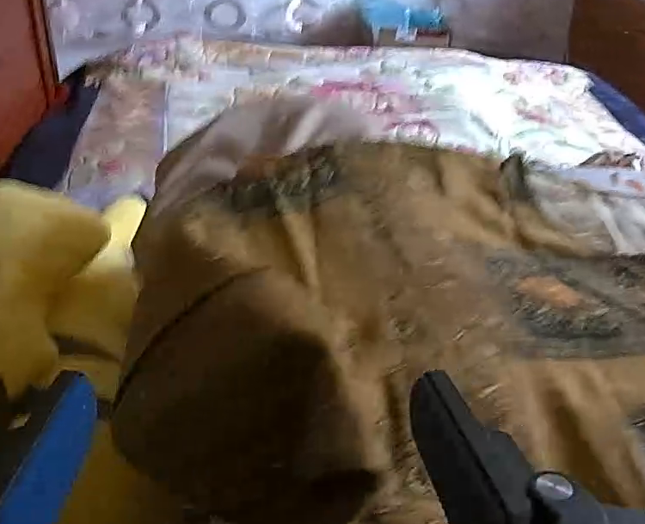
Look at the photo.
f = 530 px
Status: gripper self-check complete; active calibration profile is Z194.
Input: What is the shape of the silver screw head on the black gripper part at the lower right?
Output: The screw head is round.
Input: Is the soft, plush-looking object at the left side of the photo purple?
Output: No, it is yellow.
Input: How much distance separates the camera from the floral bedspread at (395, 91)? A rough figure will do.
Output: The camera is 1170 mm from the floral bedspread at (395, 91).
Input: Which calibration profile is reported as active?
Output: Z194.
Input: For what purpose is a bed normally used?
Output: Sleeping or resting.
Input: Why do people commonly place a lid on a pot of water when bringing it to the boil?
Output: A lid traps heat, so the water boils sooner.
